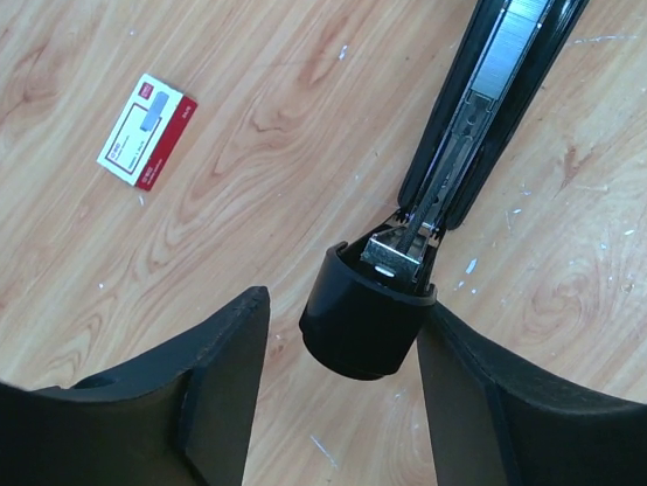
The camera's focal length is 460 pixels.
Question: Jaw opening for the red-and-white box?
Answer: About 4.1 cm across.

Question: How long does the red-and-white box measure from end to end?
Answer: close to 6.7 cm

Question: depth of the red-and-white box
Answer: That's 29.5 cm.

